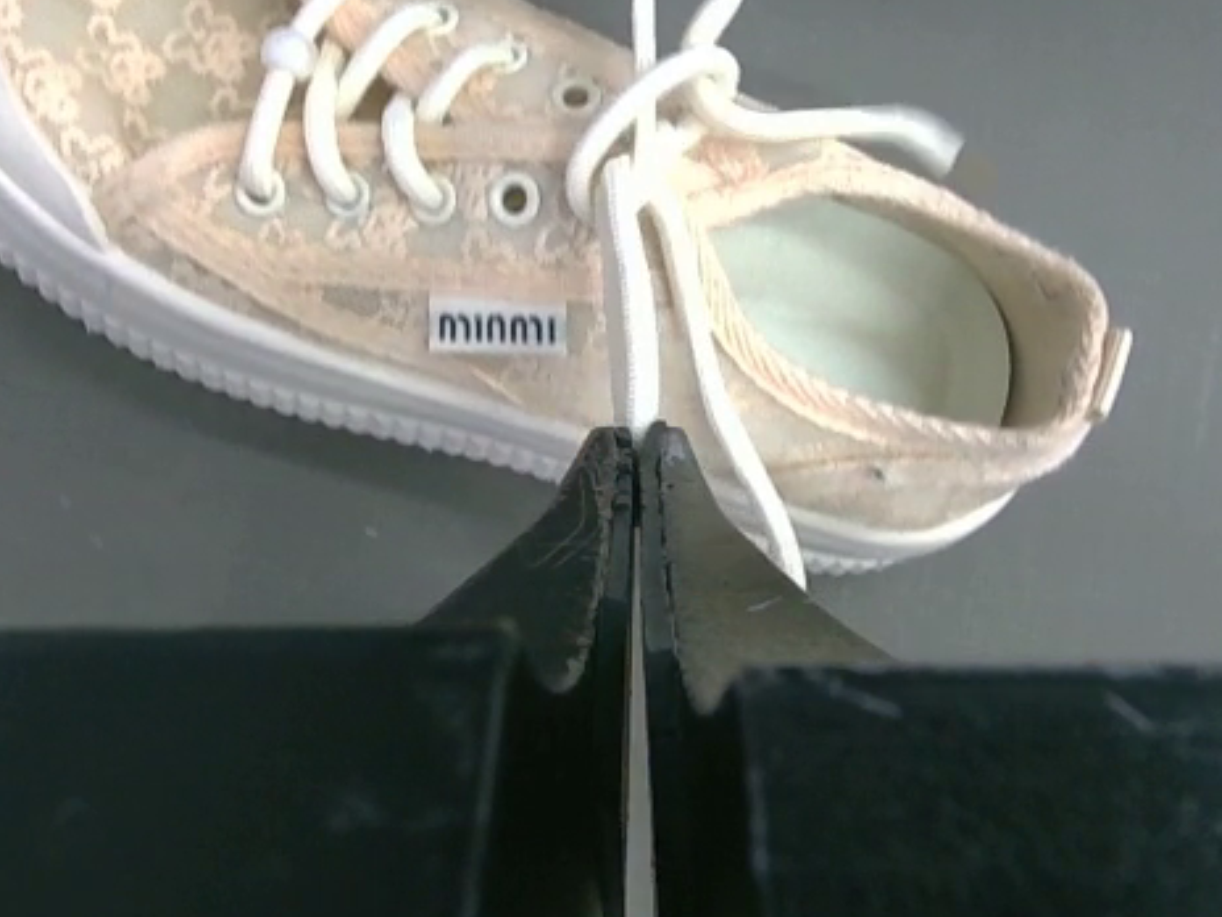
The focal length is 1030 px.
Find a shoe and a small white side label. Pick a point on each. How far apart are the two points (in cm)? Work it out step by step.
Shoe: pixel (106, 6), depth ≈ 18.9 cm
Small white side label: pixel (480, 328), depth ≈ 17.6 cm
Gap across the image ≈ 9.3 cm
Depth gap = 18.9 − 17.6 = 1.3 cm
Straight-line distance = √(gap across the image² + depth gap²) = √(9.3² + 1.3²) = 9.4 cm
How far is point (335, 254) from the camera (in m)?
0.180
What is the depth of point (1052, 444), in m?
0.169
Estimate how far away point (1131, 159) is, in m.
0.289
